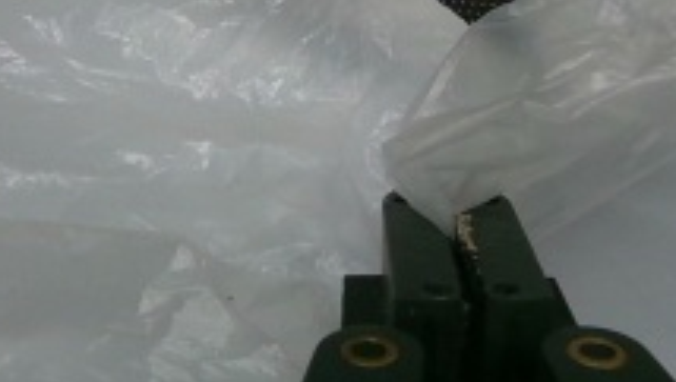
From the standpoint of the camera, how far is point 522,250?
8.4 centimetres

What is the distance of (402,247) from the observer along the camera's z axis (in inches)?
3.43

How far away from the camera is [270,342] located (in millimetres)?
113

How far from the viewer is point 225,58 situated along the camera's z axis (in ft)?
0.474

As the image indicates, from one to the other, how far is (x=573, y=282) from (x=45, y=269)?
91 millimetres

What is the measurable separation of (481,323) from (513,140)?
3.9cm

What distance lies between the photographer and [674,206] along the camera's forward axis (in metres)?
0.125

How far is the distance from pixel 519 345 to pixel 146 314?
6.8 centimetres

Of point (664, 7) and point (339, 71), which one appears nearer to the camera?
point (664, 7)

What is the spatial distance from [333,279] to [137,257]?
0.035m

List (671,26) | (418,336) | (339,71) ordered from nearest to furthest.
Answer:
(418,336) → (671,26) → (339,71)

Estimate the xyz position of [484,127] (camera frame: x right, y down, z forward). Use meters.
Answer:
(0.023, -0.010, 0.105)

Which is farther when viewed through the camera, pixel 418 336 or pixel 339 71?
pixel 339 71

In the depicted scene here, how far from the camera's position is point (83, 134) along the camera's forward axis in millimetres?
139

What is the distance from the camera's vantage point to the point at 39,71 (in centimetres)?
14.9

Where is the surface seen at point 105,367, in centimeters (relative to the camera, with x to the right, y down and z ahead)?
(-3.7, 2.8, 11.3)

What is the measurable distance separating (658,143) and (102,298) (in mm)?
97

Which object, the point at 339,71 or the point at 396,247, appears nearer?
the point at 396,247

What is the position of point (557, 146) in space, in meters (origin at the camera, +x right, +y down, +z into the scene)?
(0.035, -0.007, 0.107)

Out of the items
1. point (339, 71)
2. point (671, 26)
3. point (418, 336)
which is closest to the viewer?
point (418, 336)

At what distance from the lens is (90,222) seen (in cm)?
12.8

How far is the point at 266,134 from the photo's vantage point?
0.135m
